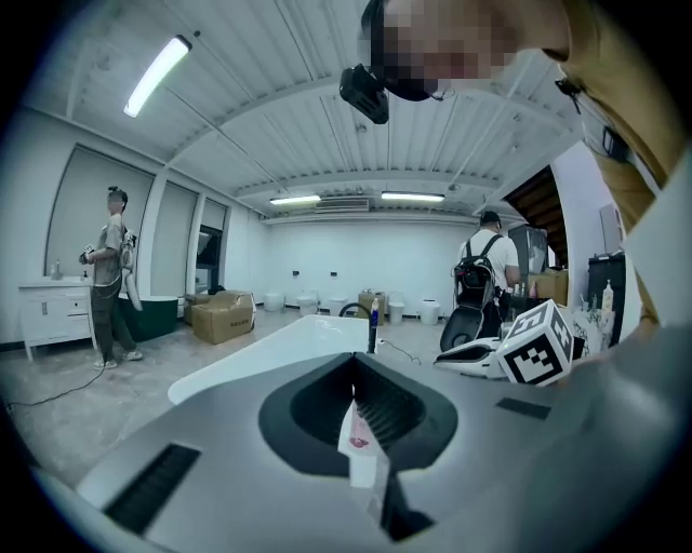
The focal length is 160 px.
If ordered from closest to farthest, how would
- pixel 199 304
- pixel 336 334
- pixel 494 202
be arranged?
pixel 336 334 < pixel 199 304 < pixel 494 202

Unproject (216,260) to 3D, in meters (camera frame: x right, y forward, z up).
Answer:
(-3.097, 3.201, 0.344)

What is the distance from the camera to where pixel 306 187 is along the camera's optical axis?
9.329 feet

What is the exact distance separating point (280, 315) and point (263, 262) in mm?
1790

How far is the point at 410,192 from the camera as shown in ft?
8.663

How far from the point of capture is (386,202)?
3738mm

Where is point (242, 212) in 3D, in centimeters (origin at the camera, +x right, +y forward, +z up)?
(-270.6, 357.0, 161.3)

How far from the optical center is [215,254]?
10.431 feet

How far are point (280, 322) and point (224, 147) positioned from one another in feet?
10.668

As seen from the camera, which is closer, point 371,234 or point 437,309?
point 437,309

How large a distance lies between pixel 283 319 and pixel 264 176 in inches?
117.15

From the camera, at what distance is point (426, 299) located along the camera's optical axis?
3818 millimetres

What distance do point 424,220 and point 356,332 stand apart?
339.3 centimetres

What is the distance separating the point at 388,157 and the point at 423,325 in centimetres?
335.0

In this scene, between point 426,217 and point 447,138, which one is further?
point 426,217

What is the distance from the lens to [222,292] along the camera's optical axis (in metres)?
2.304

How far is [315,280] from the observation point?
4.286 m

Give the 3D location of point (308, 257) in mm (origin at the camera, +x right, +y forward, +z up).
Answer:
(-1100, 4326, 487)

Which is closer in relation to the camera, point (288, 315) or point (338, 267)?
point (288, 315)

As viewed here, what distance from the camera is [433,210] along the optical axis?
3.727 meters

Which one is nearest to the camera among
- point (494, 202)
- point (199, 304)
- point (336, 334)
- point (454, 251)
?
point (336, 334)

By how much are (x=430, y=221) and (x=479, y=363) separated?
14.073ft

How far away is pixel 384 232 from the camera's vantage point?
4011 mm
